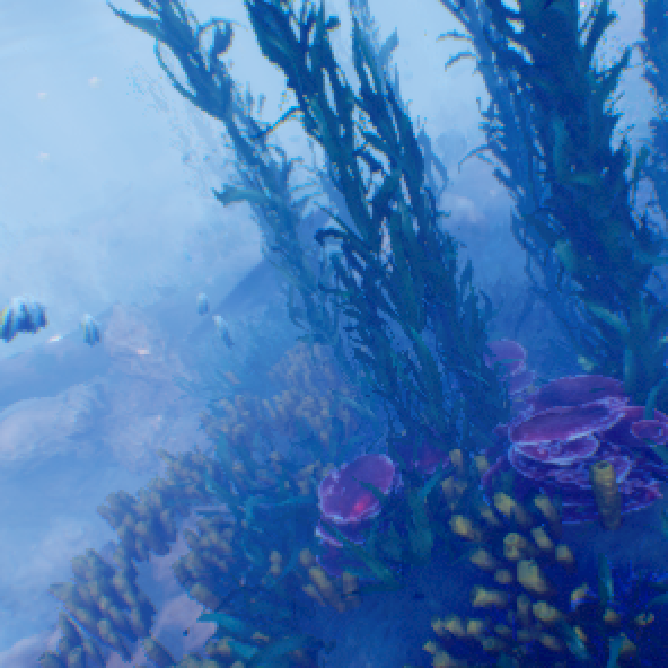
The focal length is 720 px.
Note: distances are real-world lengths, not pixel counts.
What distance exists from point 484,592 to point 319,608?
217cm

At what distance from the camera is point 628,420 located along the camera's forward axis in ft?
19.8

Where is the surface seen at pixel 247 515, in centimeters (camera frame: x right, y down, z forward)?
(-93, 206, 803)

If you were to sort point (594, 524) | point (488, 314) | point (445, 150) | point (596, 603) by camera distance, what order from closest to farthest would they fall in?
point (596, 603)
point (594, 524)
point (488, 314)
point (445, 150)

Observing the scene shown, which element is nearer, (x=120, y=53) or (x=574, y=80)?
(x=574, y=80)

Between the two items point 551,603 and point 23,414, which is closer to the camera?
point 551,603

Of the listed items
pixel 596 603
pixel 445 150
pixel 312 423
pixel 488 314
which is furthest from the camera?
pixel 445 150

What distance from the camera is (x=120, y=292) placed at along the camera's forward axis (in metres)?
28.9

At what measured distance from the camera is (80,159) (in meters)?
58.2

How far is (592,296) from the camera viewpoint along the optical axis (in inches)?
282

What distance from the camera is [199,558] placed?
8.33 meters

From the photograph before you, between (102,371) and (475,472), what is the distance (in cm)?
1277

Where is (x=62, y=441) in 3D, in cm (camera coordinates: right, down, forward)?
(-614, 257, 1724)

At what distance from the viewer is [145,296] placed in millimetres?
26476

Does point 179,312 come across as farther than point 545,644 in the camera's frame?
Yes

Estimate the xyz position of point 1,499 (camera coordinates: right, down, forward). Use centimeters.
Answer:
(-812, 422, 1862)

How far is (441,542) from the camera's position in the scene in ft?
20.4

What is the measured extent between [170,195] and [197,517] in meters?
44.4

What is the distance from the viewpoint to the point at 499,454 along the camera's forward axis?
750 centimetres

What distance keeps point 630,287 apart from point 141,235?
1477 inches

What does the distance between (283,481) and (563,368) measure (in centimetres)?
416

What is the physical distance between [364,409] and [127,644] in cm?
404

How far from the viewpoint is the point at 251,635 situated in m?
6.74
